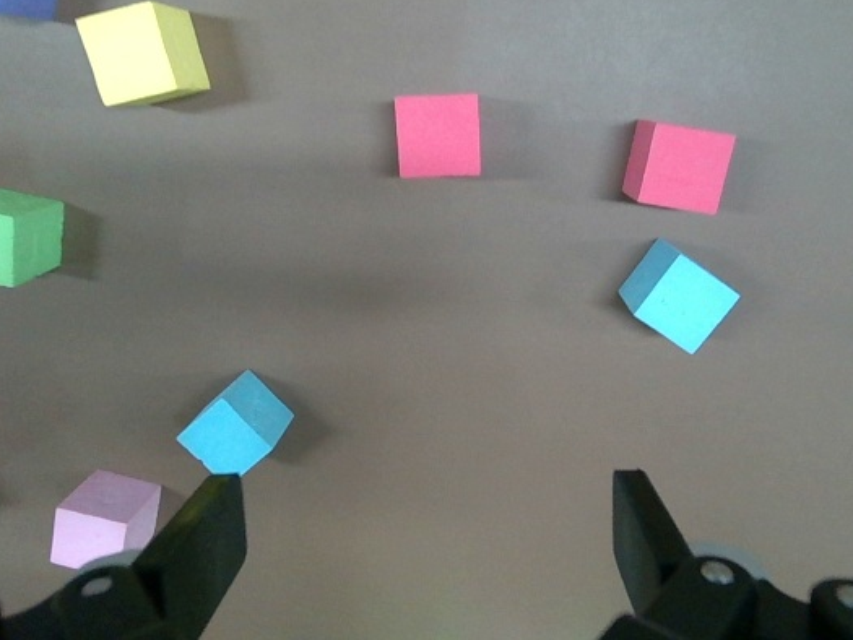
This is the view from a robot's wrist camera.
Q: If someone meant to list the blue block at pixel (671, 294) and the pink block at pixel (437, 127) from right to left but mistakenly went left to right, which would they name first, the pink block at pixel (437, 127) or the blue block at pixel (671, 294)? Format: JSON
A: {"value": "the pink block"}
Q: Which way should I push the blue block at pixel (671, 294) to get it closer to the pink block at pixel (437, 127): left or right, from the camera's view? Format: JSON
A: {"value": "left"}
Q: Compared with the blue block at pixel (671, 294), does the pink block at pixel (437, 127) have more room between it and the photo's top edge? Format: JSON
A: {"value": "no"}
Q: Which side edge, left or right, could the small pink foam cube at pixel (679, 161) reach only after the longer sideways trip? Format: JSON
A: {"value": "left"}
